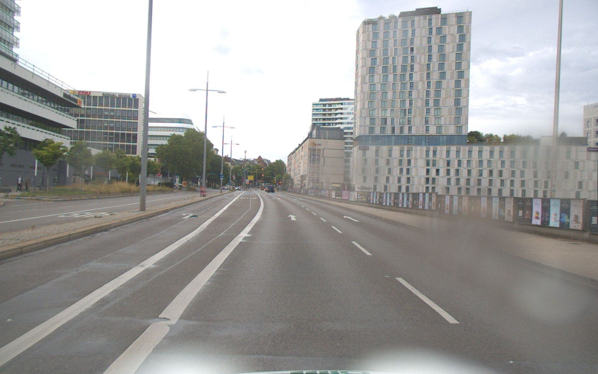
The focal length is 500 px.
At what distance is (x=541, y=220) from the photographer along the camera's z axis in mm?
16856

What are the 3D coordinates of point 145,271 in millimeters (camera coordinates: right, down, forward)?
(-2934, 1553, 9330)

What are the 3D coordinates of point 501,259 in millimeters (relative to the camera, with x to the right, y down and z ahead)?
(4731, 1727, 12017)

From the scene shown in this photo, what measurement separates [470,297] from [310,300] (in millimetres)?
2410

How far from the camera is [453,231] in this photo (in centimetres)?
1810

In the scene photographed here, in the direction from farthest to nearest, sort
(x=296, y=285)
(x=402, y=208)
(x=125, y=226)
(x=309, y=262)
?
(x=402, y=208) > (x=125, y=226) > (x=309, y=262) > (x=296, y=285)

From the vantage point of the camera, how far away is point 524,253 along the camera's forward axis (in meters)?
12.0

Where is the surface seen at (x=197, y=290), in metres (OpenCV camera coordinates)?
(-1.62, 1.55, 7.69)

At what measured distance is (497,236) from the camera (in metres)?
17.8

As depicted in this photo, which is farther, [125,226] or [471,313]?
[125,226]

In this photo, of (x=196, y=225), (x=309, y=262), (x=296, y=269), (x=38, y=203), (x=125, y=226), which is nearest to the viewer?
(x=296, y=269)

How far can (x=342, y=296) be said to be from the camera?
746cm

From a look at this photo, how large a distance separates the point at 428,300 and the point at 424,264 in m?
3.69

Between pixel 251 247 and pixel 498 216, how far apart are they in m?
11.1

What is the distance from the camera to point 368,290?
7969 mm

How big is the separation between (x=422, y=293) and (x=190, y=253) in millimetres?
6319

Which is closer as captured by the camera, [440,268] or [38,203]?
[440,268]

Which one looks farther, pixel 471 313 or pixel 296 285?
pixel 296 285

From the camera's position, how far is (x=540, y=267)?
409 inches

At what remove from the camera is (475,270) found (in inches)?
406

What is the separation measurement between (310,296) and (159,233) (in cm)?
1091

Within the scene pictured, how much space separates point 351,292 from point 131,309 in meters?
3.22

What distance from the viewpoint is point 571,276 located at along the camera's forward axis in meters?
9.21
